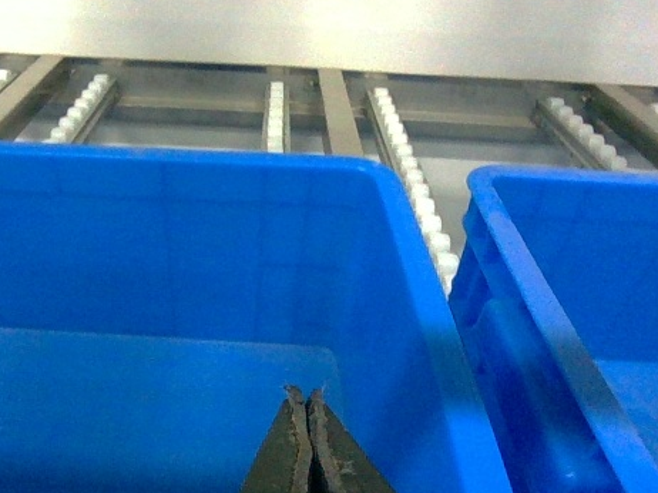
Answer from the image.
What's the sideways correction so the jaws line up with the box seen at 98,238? Left by 11.9 cm.
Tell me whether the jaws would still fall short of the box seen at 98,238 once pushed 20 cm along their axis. Yes.
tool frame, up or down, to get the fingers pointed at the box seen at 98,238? Down.
